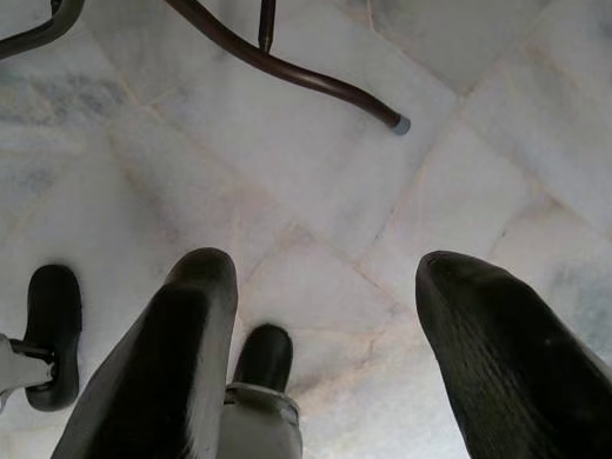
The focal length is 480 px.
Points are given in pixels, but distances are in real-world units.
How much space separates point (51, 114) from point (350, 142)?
0.425 meters

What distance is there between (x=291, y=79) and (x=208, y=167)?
0.588 ft

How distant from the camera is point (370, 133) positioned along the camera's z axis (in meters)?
0.683

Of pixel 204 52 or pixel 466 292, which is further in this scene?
pixel 204 52

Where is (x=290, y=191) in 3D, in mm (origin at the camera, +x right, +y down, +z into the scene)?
(-22, -53, 670)

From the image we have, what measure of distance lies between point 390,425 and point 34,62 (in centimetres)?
71.1

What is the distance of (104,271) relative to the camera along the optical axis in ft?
2.125

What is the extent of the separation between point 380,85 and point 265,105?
16.7 cm

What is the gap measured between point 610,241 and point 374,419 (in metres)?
0.412

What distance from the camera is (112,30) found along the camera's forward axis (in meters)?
0.670

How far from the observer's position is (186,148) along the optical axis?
666 millimetres

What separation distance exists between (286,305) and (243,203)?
154 millimetres

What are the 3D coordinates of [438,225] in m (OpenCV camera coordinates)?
(0.185, -0.005, 0.680)

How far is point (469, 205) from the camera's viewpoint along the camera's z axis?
2.249 feet

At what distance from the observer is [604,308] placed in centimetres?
68.6

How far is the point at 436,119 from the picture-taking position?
69.2cm

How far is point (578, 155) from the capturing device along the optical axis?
0.695m

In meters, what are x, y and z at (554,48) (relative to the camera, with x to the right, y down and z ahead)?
(0.355, -0.258, 0.702)

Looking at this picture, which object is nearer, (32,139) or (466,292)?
(466,292)

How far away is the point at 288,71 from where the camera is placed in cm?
56.0

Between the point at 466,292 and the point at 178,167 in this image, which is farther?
the point at 178,167
